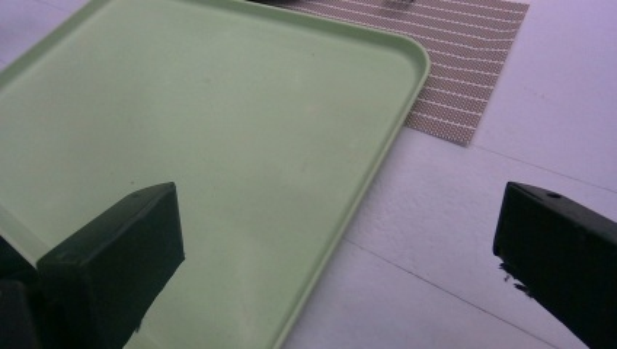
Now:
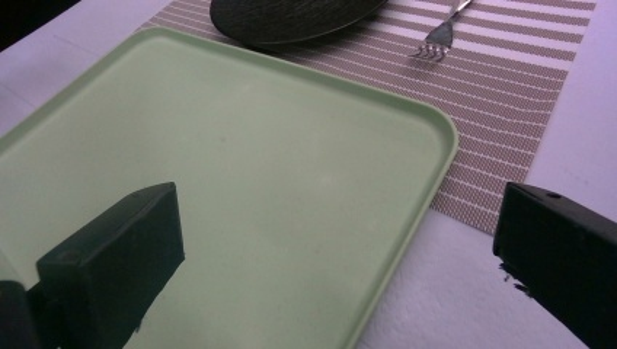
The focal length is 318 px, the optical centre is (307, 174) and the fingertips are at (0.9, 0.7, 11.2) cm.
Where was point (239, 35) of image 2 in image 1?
out of view
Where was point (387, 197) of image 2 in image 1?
[365, 119]
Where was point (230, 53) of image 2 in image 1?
[209, 1]
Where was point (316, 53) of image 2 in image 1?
out of view
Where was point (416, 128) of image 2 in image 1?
[392, 60]
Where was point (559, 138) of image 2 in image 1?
[521, 61]
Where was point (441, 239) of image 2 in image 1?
[415, 151]
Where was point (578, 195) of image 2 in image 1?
[536, 108]
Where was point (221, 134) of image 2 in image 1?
[206, 76]
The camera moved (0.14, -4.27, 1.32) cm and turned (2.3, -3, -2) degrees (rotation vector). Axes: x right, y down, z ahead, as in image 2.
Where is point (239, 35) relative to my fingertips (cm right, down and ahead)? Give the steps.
Match in image 1: out of view, so can't triangulate
Depth ~ 31.4 cm
Right of the camera = (x - centre x) * depth / focal length = (239 - 307) * 31.4 / 318 = -6.7 cm
Down from the camera = (y - centre y) * depth / focal length = (35 - 174) * 31.4 / 318 = -13.7 cm
Offset = (right, down, depth) - fingertips = (-6.7, -13.7, 31.4) - (0.9, 0.7, 11.2) = (-7.6, -14.4, 20.2) cm
Would the fingertips close on that exact spot? no
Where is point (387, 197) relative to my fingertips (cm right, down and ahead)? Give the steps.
Match in image 1: (365, 119)
Lens distortion: small
Without the rotation = (365, 119) rotated by (-2.3, 3, 2) degrees = (384, 134)
Parallax in y = 134 - 197 = -63 px
Pixels from centre = 134 - 174 = -40 px
Depth = (focal length * move down - pixels from centre * move ahead) / parallax = (318 * (-4.27) - (-40) * 1.32) / (-63) = (-1357.86 - (-52.8)) / (-63) = -1305.06 / (-63) = 20.7 cm
Right of the camera = (x - centre x) * depth / focal length = (387 - 307) * 20.7 / 318 = 5.2 cm
Down from the camera = (y - centre y) * depth / focal length = (197 - 174) * 20.7 / 318 = 1.5 cm
Offset = (right, down, depth) - fingertips = (5.2, 1.5, 20.7) - (0.9, 0.7, 11.2) = (4.3, 0.8, 9.5) cm
Would the fingertips close on that exact spot? no
